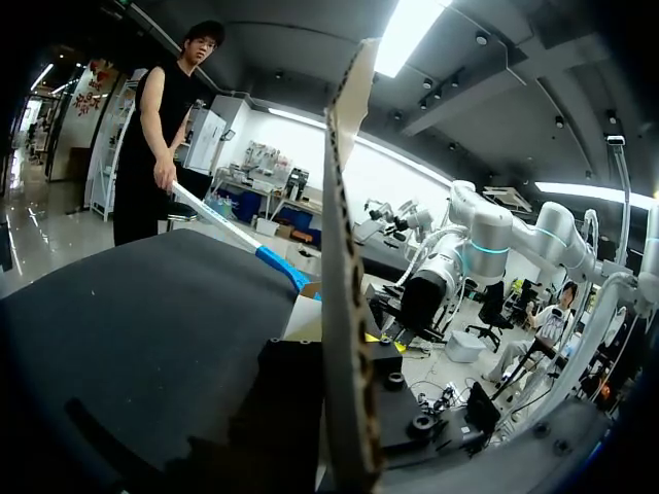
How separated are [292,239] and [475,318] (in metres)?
4.054

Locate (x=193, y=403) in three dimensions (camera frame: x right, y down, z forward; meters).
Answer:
(-0.153, 0.181, 0.153)

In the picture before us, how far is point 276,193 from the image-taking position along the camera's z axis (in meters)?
4.250

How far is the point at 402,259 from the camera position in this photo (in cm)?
172.7

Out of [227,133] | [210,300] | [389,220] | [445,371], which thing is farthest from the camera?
[227,133]

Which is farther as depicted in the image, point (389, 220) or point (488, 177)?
point (488, 177)

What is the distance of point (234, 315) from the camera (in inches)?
13.88

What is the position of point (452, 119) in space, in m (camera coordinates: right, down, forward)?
(2.289, -2.297, 3.167)

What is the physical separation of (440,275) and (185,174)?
66.39 inches

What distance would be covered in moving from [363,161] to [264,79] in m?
3.083

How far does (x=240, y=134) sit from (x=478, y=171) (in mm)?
5943

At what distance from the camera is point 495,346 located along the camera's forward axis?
2216mm

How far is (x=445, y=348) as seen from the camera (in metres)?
1.927

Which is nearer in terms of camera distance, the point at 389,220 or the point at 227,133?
the point at 389,220

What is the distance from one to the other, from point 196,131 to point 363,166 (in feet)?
11.814

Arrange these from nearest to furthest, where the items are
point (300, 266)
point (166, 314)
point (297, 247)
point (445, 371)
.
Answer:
point (166, 314) → point (445, 371) → point (300, 266) → point (297, 247)

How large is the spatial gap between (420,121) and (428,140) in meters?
1.099

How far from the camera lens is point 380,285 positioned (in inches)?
92.11

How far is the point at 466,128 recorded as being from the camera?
3.147m

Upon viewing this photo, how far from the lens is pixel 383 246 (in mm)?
2094

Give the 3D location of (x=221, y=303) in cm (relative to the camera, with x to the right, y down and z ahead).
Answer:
(-21.0, 11.9, 36.9)

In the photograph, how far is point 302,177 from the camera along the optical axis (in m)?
4.312

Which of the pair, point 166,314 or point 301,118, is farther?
point 301,118
